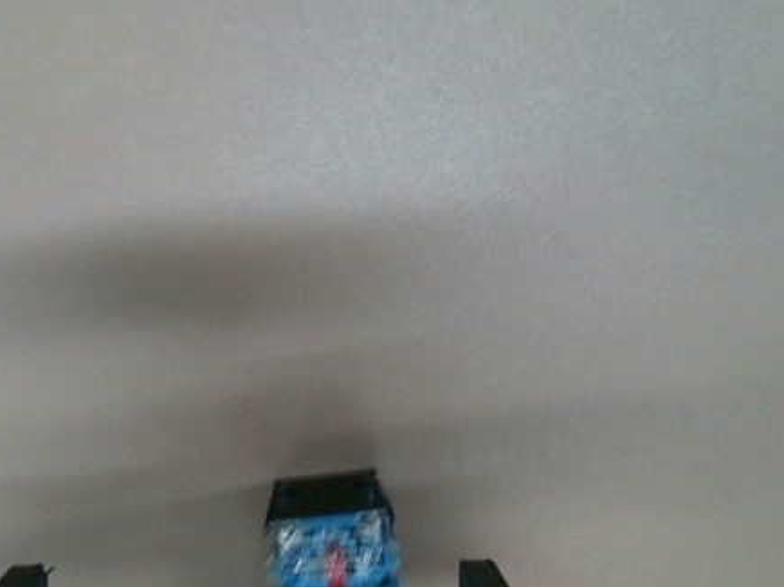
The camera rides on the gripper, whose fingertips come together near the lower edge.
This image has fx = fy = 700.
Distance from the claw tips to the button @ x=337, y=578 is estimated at 3 centimeters.
